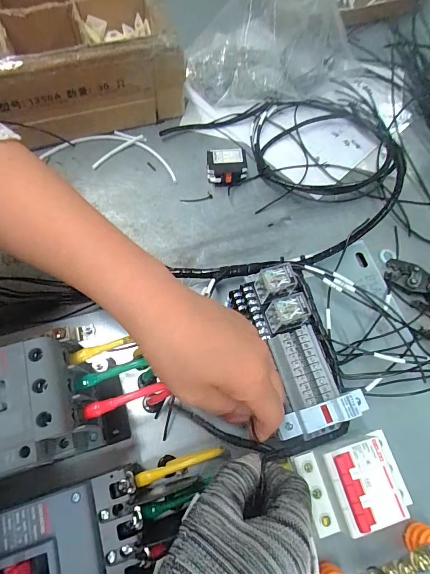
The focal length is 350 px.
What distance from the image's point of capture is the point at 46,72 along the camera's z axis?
36.3 cm

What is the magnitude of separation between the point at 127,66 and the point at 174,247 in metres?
0.208

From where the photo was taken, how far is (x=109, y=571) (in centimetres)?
22.5

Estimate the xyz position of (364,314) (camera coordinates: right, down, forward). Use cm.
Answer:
(16.2, 3.0, 37.5)

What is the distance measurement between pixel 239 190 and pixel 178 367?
27.3 centimetres

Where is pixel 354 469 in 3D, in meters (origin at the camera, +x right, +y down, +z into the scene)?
(0.099, 0.129, 0.245)

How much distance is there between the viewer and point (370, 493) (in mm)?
240

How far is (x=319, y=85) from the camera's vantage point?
0.513 meters

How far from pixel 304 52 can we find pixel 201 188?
0.834 ft

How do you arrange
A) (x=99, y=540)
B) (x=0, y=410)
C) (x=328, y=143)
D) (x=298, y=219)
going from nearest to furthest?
(x=0, y=410)
(x=99, y=540)
(x=298, y=219)
(x=328, y=143)

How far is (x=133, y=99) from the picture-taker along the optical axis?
0.425 metres

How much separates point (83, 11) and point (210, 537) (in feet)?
1.725

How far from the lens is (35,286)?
348mm

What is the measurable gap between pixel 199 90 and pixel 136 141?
122 mm

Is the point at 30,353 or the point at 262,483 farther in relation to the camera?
the point at 262,483

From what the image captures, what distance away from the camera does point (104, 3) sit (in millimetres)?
397

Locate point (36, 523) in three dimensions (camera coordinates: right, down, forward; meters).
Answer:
(-0.116, 0.153, 0.224)

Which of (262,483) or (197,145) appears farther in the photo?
(197,145)

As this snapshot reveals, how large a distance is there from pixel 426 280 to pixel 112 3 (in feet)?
1.564

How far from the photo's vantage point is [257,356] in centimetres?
23.6

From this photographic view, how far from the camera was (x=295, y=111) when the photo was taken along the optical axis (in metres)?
0.490

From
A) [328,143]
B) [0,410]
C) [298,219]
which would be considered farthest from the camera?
[328,143]

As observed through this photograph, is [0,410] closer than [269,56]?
Yes
